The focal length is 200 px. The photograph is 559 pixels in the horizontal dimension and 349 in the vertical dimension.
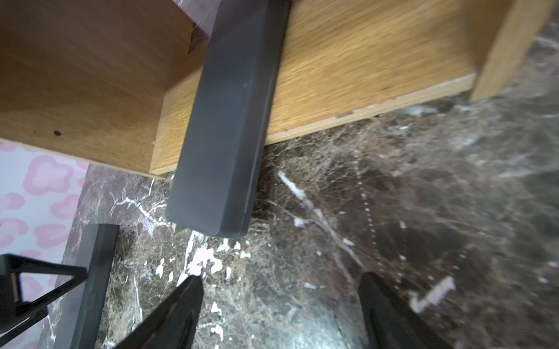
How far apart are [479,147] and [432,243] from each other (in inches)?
2.00

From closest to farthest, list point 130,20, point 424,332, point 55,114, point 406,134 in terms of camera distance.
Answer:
point 424,332 < point 406,134 < point 55,114 < point 130,20

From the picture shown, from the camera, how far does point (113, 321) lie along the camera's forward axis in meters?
0.256

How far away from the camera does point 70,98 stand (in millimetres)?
194

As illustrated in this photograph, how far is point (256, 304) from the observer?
0.482 feet

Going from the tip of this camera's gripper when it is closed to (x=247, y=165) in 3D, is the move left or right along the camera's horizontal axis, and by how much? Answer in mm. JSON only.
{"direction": "left", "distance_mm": 25}

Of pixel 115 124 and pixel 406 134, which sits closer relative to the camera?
pixel 406 134

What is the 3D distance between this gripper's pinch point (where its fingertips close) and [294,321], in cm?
5.2

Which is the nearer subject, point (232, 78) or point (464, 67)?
point (464, 67)

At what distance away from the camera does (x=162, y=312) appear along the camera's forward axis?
7.2 centimetres

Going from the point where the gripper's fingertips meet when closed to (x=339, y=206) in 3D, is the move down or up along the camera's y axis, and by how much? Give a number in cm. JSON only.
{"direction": "up", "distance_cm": 3.2}

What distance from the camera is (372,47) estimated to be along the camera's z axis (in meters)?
0.120

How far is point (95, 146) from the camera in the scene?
0.207 metres

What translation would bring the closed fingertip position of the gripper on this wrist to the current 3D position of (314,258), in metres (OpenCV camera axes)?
(0.020, 0.001, 0.037)

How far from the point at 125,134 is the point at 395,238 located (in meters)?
0.284

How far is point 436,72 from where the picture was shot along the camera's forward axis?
98 millimetres

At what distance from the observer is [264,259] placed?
0.152m

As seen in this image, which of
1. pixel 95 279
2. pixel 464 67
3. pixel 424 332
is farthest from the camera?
pixel 95 279

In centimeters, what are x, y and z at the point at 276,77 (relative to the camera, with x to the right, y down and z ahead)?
(0.0, -7.3, 15.8)

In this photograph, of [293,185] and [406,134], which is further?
[293,185]

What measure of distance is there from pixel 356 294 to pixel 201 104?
0.170 m

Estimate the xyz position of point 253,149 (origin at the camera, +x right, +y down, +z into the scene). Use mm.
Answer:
(-16, -17, 139)

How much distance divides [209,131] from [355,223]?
119 millimetres

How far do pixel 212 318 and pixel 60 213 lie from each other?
1.896 feet

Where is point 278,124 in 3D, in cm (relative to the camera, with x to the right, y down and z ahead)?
(0.2, -3.6, 14.8)

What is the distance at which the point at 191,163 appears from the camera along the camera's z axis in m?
0.153

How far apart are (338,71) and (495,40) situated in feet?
0.236
